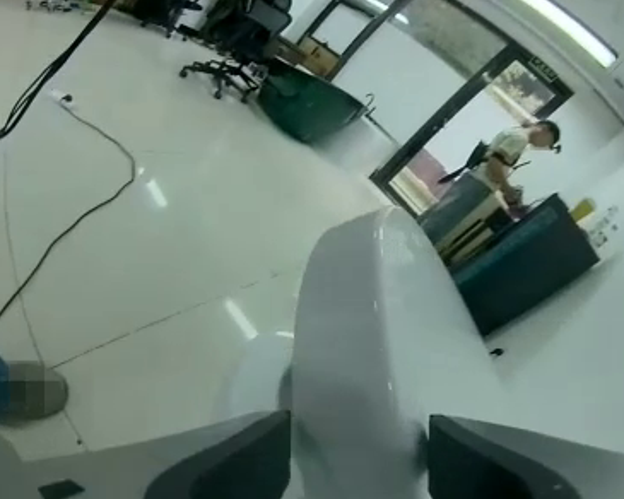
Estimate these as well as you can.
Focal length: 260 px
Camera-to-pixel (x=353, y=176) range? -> 2.97 meters.
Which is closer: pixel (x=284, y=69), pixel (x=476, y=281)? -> Pixel (x=476, y=281).
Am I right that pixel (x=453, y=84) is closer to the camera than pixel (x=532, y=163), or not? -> Nope.
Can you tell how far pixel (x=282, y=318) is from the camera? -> 0.87 meters.
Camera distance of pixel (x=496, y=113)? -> 2.42 meters.
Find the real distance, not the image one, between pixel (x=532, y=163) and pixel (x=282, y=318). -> 2.91 meters.
